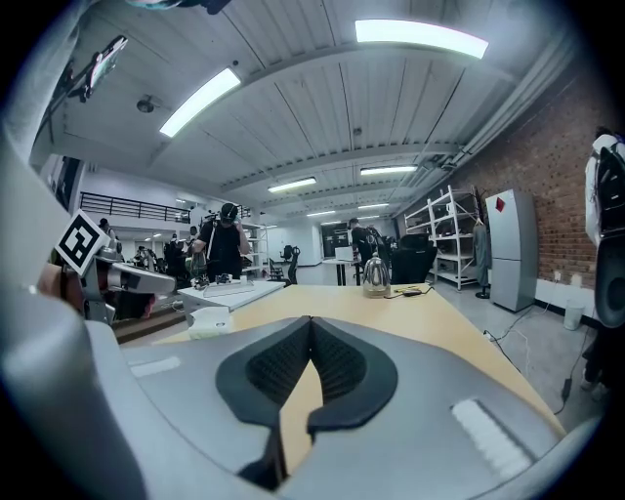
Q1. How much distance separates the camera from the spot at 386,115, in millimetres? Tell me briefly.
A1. From the lens, the spot at 386,115 is about 1616 mm away.

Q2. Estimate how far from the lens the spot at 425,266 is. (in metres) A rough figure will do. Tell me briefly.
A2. The spot at 425,266 appears at a camera distance of 1.21 m.

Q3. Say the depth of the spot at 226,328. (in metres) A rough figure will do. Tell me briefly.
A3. The spot at 226,328 lies at roughly 0.37 m from the camera.

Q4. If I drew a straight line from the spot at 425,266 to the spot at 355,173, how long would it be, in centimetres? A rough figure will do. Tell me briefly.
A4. Going straight from the spot at 425,266 to the spot at 355,173 covers 304 cm.

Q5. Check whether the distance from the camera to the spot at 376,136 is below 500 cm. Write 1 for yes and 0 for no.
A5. 1

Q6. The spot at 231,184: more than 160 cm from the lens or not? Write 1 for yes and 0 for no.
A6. 1

